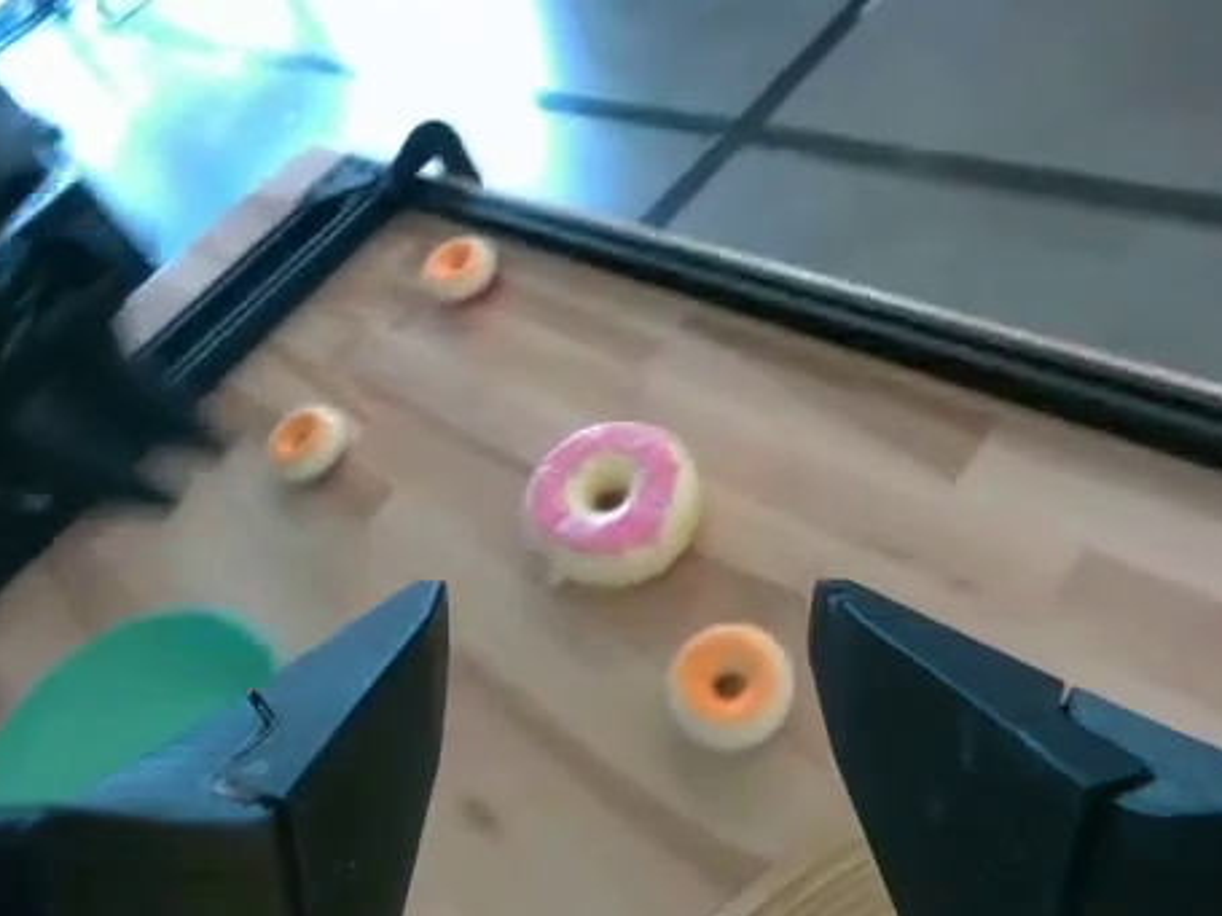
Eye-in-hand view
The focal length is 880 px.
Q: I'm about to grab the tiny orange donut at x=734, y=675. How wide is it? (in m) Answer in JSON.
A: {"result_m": 0.046}
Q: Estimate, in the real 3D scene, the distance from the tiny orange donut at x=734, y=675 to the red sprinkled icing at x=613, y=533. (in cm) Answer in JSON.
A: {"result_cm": 8.0}
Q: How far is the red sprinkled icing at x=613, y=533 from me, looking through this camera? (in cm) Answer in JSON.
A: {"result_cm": 37.9}
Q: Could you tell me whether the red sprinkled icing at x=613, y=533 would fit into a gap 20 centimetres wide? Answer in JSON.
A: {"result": true}
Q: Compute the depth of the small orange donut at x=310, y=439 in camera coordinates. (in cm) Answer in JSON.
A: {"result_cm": 50.2}
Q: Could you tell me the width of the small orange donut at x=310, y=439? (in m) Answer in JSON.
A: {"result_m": 0.049}
